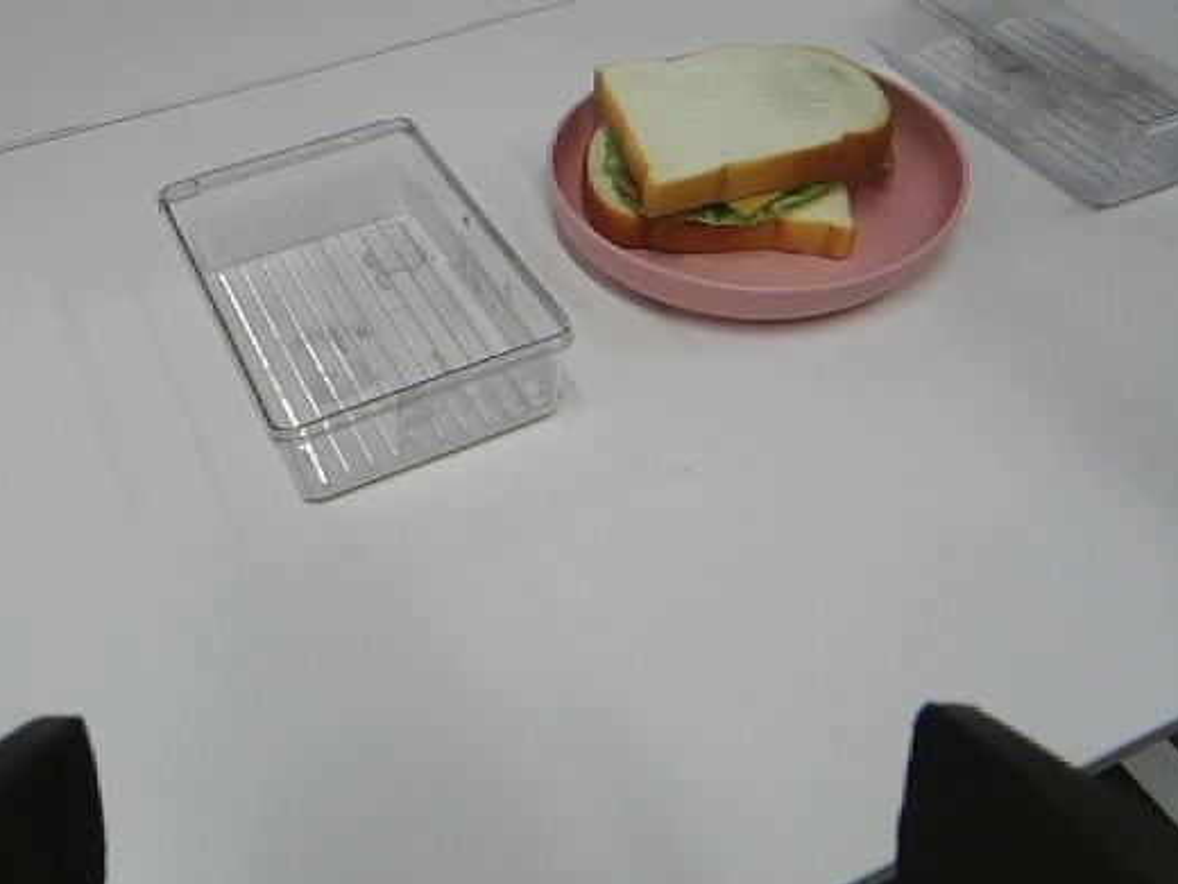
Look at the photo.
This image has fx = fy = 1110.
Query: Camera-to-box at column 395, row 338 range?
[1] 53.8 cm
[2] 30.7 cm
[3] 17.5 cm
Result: 1
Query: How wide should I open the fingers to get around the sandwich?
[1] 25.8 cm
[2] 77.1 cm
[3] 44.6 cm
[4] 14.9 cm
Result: 4
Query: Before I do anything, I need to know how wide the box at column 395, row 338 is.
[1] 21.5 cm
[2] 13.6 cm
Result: 2
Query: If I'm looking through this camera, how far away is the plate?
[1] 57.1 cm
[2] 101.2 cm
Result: 1
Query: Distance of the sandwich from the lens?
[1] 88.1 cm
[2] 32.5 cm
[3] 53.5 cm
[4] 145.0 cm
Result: 3
